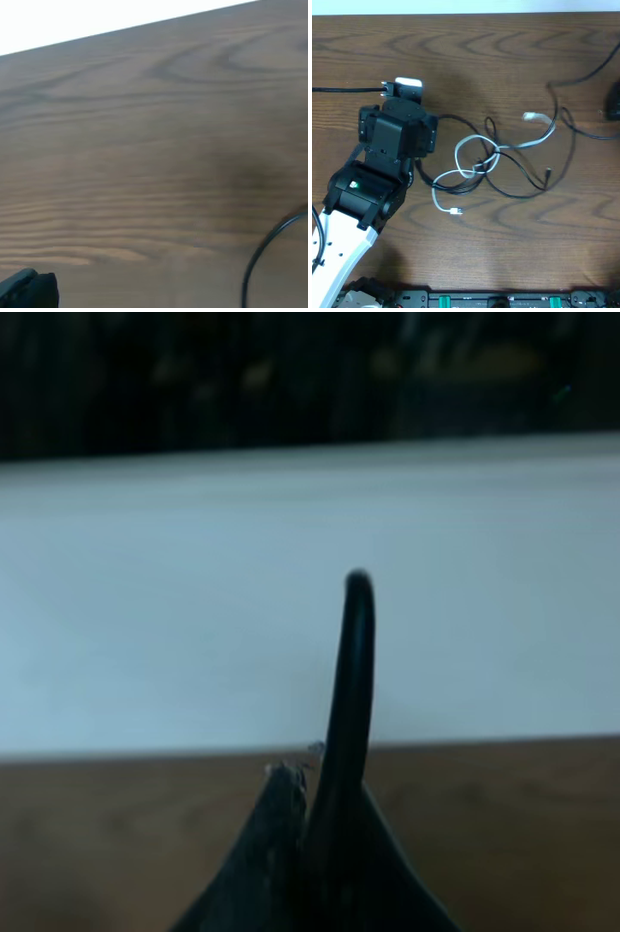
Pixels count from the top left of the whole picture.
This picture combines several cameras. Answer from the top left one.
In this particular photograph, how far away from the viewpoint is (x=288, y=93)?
41.3 centimetres

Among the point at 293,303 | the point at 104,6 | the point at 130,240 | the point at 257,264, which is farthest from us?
the point at 104,6

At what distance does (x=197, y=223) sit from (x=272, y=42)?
0.855 ft

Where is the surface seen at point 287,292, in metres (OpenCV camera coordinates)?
(0.122, 0.126, 0.311)

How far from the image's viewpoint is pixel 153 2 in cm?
52.6

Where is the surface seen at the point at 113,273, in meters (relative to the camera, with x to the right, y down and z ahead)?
(-0.041, 0.125, 0.379)

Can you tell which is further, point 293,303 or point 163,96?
point 163,96

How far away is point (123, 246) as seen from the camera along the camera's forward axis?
390 mm

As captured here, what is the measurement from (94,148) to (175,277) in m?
0.20

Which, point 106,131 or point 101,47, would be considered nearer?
point 106,131

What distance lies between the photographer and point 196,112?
44.4 cm

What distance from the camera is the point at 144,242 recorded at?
38.4 cm

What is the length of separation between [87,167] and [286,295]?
0.28m

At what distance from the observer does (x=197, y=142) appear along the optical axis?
1.386ft

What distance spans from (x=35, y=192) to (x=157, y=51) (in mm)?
254

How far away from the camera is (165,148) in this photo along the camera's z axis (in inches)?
17.10

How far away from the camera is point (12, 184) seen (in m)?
0.49
